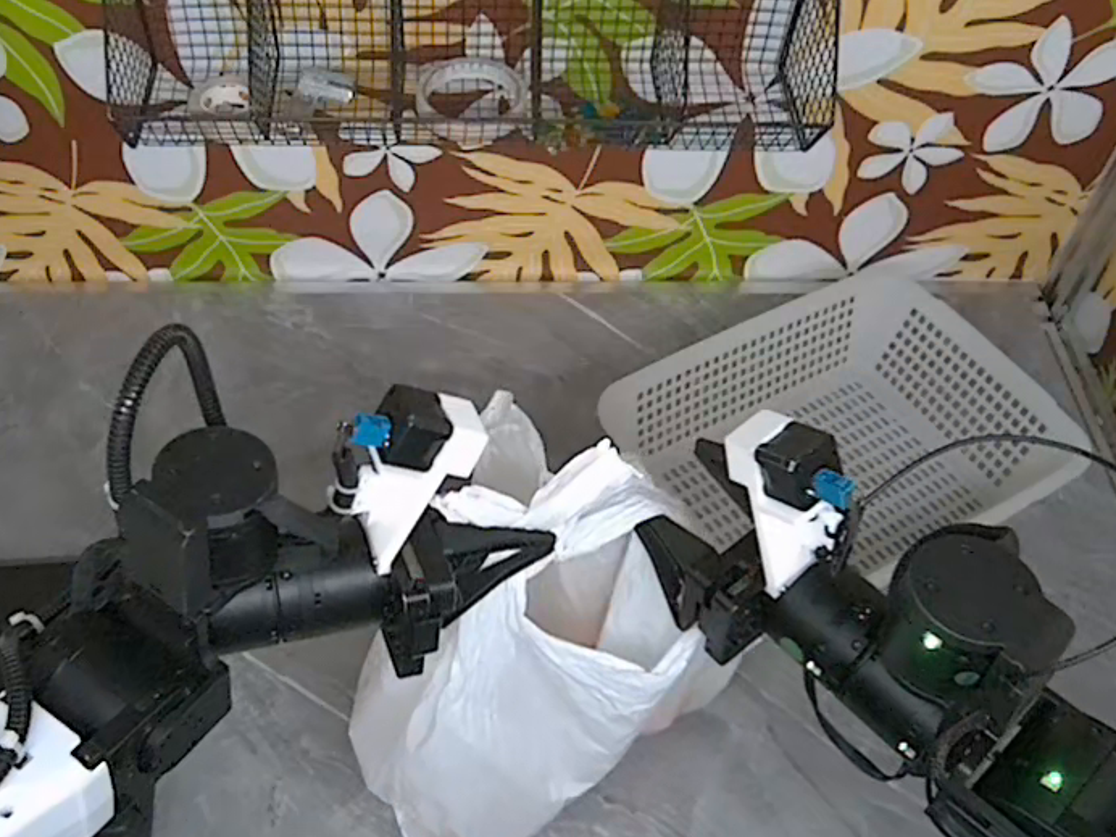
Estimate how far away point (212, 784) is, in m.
0.91
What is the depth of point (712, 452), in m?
0.68
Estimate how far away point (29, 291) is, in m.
1.26
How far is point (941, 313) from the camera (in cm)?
107.8
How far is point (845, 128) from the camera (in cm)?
111.8
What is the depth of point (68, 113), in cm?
109.8
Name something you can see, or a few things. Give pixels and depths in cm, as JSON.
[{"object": "black wire basket", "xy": [318, 12], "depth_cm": 100.8}]
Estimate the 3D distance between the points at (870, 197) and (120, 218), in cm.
75.8
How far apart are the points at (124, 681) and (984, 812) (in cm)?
39.5
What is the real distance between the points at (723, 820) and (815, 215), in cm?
61.8
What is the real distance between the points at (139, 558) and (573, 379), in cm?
67.7
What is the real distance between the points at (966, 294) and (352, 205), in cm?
65.7
